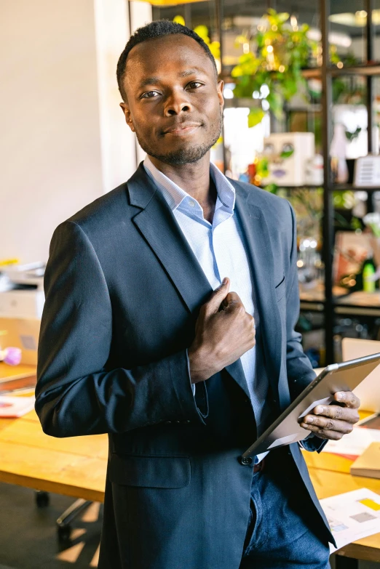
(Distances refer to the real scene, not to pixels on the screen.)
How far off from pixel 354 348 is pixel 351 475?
0.65m

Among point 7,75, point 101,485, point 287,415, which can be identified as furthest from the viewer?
point 7,75

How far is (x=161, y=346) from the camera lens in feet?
3.87

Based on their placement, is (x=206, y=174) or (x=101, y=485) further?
(x=101, y=485)

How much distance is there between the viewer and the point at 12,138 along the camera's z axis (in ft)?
15.4

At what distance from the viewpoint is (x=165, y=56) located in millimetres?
1249

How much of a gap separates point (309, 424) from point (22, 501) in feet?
9.28

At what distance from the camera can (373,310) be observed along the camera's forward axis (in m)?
3.94

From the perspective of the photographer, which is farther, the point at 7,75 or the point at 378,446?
the point at 7,75

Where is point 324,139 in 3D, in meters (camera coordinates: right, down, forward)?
(0.81, -0.87, 3.86)

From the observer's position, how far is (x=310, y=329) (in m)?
4.34

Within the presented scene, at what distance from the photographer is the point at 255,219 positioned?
1384 millimetres

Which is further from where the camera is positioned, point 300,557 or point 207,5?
point 207,5

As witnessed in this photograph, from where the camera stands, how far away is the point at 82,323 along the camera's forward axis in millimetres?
1124

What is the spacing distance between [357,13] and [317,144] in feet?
7.25

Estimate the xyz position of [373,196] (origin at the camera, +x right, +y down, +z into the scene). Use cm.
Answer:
(125, -60, 436)

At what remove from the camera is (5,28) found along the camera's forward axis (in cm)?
456

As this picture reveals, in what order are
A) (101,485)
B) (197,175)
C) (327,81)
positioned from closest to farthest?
(197,175), (101,485), (327,81)

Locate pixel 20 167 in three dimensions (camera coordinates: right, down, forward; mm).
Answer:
(-1245, -862, 4699)

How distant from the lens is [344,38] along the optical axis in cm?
773

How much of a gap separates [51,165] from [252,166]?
145 centimetres

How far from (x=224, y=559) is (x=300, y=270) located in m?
3.05

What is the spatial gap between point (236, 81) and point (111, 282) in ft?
10.9
